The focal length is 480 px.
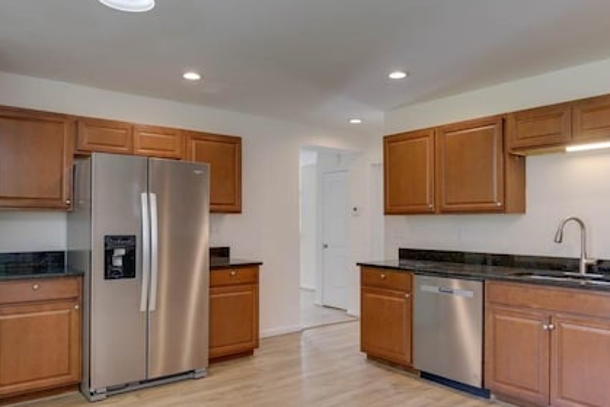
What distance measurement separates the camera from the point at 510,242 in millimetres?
4014

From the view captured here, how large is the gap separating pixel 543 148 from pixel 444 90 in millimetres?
1029

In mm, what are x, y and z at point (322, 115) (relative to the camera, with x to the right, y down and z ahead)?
(187, -955, 5274)

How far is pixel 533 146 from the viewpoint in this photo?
3.62 m

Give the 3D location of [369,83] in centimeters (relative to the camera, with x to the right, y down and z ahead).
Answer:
(53, -99, 404)

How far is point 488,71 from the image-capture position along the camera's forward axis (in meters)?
3.76

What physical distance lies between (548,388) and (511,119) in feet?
6.46

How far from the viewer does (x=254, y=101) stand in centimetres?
466

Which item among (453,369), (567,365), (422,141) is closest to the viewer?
(567,365)

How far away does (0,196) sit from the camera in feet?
11.3

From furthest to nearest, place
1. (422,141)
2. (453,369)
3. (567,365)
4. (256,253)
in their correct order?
(256,253), (422,141), (453,369), (567,365)

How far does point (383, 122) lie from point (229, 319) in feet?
8.95

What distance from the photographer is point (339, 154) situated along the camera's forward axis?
262 inches

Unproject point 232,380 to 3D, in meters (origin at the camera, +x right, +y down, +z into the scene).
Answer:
(-0.60, 1.45, 3.85)

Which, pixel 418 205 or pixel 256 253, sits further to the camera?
pixel 256 253

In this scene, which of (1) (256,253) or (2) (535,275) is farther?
(1) (256,253)

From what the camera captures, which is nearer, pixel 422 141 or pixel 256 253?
pixel 422 141

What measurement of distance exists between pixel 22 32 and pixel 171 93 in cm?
151

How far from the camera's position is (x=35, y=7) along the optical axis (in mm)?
2677

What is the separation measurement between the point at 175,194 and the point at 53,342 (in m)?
1.39

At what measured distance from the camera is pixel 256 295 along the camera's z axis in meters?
4.56

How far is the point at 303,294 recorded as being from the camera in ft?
26.8

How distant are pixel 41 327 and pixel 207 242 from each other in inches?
53.4
